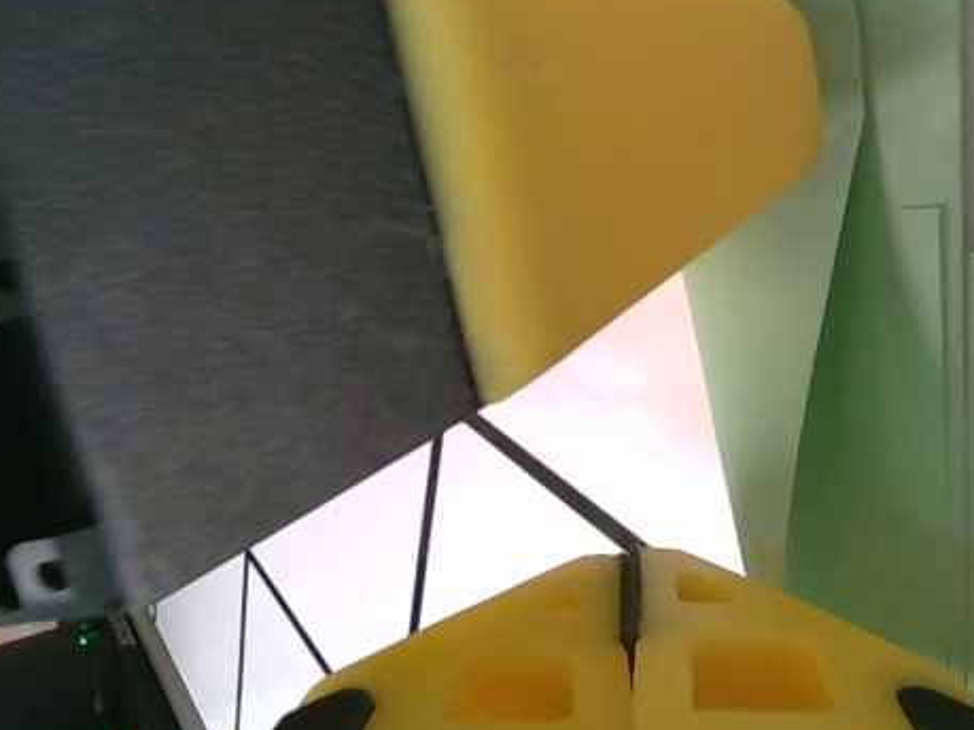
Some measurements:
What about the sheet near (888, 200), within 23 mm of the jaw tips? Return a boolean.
False
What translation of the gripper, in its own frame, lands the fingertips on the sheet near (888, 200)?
Right by 30 mm; up by 39 mm; forward by 23 mm
